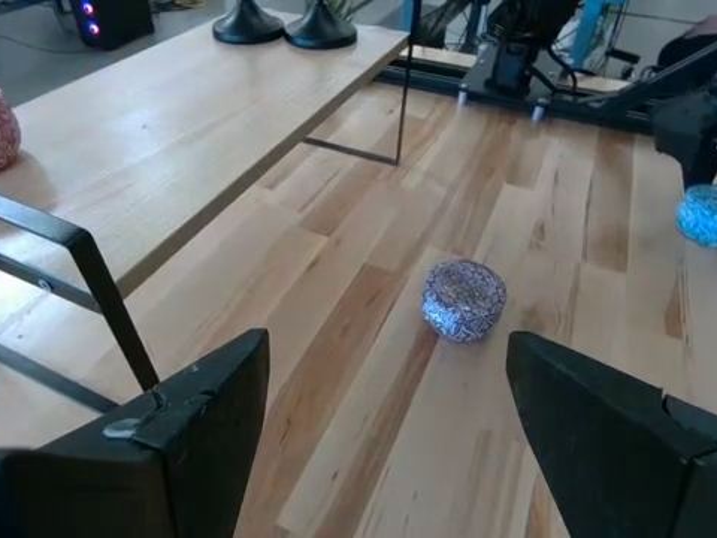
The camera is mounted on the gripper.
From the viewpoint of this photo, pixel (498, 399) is 0.348 meters away.
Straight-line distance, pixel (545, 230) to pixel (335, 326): 0.251 meters.
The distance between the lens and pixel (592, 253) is 0.475 meters.
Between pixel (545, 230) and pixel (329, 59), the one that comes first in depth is pixel (329, 59).
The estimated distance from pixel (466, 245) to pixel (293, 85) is 0.220 meters.
